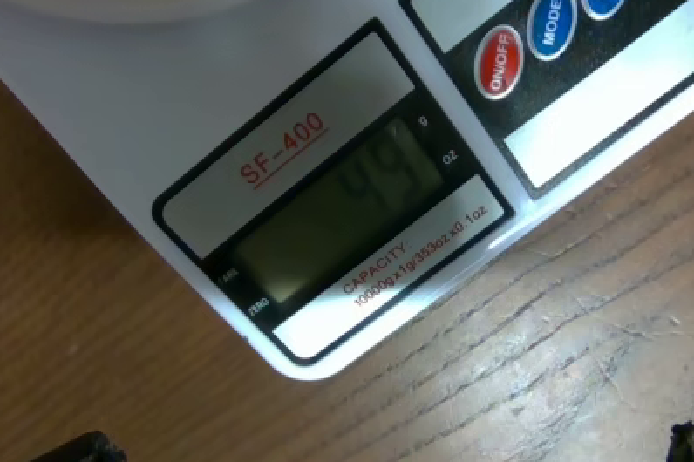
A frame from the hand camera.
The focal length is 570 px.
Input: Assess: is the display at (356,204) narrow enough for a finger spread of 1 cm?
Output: No
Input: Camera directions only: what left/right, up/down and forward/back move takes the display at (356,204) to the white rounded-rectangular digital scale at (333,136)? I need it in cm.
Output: Left by 0.5 cm, up by 1.5 cm, back by 0.6 cm
